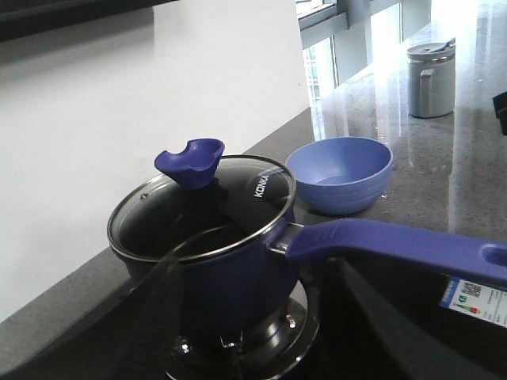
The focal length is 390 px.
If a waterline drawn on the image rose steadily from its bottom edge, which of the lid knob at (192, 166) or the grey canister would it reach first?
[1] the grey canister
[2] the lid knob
2
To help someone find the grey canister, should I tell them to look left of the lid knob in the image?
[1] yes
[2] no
2
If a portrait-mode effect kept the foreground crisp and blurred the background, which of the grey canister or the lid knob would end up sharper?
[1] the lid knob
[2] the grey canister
1
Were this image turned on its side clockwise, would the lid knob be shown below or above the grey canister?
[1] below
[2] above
2
